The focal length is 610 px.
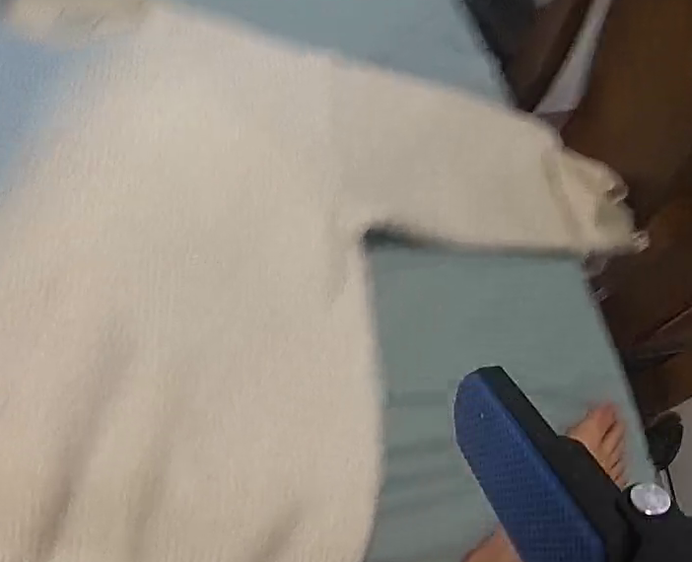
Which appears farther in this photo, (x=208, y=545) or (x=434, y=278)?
(x=434, y=278)

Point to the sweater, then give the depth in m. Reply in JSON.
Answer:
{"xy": [98, 317], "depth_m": 0.446}

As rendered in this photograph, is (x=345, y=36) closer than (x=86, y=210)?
No

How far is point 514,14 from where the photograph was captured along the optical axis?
4.037 ft

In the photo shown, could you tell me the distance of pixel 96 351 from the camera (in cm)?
43.3

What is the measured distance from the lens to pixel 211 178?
53.4 cm

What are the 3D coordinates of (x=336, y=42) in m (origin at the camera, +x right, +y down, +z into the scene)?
(-0.004, -0.286, 0.699)

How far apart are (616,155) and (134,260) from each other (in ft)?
1.768

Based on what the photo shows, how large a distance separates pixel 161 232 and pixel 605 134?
0.518 metres

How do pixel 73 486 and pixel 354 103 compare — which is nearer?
pixel 73 486

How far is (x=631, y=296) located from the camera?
0.659 metres

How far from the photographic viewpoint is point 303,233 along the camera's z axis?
1.758 ft

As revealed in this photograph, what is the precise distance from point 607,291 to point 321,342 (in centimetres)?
38.6

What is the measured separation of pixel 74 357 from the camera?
16.76 inches

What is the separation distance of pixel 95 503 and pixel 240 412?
12.8 cm

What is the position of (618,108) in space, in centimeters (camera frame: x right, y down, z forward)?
(32.3, -18.0, 63.0)

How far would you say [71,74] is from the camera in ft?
1.764

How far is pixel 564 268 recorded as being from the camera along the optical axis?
2.131 feet
